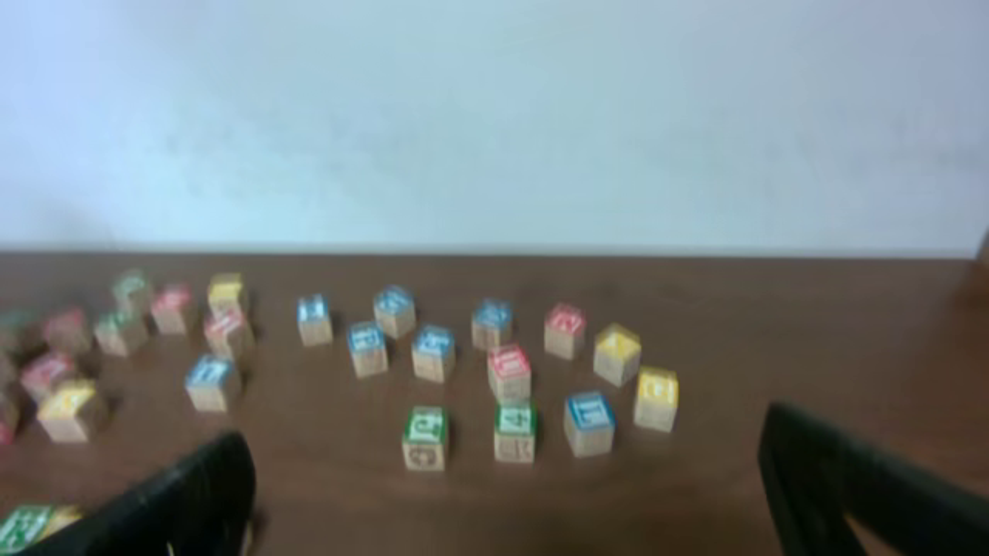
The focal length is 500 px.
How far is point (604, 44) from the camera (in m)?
0.52
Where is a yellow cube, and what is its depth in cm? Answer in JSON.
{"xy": [657, 394], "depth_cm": 40.1}
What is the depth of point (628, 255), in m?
0.65
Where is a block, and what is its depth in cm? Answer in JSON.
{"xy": [589, 417], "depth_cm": 38.1}
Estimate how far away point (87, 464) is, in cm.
38.6
